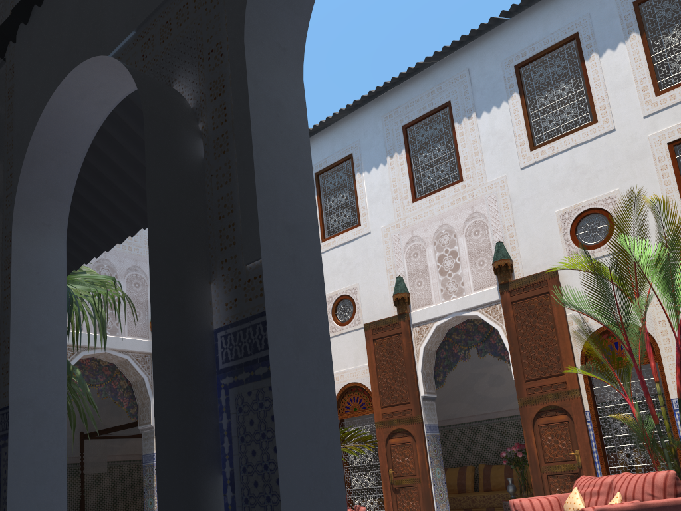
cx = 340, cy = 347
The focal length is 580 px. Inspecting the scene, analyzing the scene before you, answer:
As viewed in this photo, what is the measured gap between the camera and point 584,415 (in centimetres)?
511

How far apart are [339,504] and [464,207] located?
5.64 metres

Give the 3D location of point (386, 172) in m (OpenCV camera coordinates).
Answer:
(0.54, -2.06, 6.87)

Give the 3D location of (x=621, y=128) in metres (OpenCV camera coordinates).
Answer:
(2.51, -1.95, 5.21)

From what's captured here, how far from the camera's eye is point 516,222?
18.9 feet

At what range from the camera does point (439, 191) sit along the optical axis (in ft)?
20.9

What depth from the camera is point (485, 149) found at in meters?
6.06

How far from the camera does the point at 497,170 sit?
5953mm

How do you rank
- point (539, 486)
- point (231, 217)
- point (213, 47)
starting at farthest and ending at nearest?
point (539, 486), point (213, 47), point (231, 217)

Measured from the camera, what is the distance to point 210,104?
131 cm

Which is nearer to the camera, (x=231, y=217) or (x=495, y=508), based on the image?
(x=231, y=217)

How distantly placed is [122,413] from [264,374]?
28.3 ft

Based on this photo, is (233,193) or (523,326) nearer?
(233,193)

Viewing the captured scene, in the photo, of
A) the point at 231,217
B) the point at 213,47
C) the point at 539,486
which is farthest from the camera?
the point at 539,486

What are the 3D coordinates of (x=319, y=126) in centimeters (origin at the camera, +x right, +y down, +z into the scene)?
(-27, -289, 761)

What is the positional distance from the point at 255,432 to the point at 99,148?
193 centimetres

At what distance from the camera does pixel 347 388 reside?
6947 mm

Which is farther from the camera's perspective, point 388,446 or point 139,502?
point 139,502

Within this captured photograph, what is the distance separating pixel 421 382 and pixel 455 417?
249 centimetres

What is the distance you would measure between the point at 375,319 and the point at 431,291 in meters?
0.80

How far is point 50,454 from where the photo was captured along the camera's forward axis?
154 centimetres

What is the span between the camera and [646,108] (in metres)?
5.08

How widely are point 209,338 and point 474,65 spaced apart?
20.1 feet
